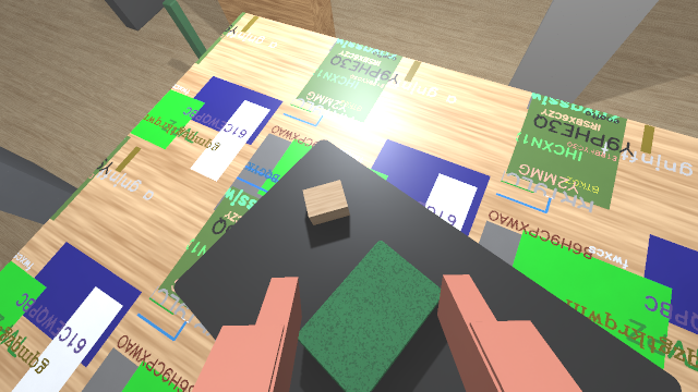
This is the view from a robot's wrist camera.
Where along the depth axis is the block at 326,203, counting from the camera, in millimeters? 283 mm
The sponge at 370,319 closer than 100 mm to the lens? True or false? false
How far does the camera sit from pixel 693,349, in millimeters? 229 mm
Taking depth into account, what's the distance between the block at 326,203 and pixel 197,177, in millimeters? 161 mm
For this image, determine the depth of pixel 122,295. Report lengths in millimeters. 287 mm
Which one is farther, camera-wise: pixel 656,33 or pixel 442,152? pixel 656,33
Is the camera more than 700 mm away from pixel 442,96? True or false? false
